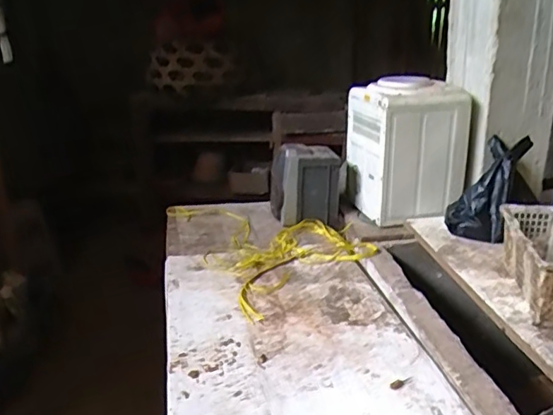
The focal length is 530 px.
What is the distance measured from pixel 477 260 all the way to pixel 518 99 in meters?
0.55

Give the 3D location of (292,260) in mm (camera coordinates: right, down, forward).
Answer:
(46, 156, 1570)

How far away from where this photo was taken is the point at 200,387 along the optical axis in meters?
1.03

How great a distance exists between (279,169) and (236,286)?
1.741ft

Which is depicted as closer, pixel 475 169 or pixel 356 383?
pixel 356 383

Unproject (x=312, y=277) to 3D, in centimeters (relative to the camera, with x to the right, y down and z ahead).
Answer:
(10.0, 19.3, 146.9)

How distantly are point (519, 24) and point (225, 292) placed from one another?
3.878 feet

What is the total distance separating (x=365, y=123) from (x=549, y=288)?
0.81 metres

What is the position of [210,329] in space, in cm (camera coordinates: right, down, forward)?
(-15.3, 28.0, 121.8)

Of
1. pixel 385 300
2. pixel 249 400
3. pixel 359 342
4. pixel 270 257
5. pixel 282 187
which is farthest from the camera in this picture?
pixel 282 187

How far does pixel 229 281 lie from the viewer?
4.737 feet

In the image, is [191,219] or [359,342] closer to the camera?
[359,342]

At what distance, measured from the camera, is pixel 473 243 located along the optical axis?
5.044 ft

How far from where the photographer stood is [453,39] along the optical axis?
177.2 centimetres

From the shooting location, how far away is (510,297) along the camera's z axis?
126.2cm

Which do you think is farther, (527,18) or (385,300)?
(527,18)

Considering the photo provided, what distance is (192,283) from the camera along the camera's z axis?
1.43 meters

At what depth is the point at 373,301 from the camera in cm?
134.8

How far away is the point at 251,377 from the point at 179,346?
20.1 centimetres

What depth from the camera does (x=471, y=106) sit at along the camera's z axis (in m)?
1.66

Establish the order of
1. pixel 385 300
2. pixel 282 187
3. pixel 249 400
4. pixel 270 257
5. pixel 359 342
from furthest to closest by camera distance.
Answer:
pixel 282 187 > pixel 270 257 > pixel 385 300 > pixel 359 342 > pixel 249 400

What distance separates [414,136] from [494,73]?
1.035 ft

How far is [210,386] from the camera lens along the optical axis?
1.04 metres
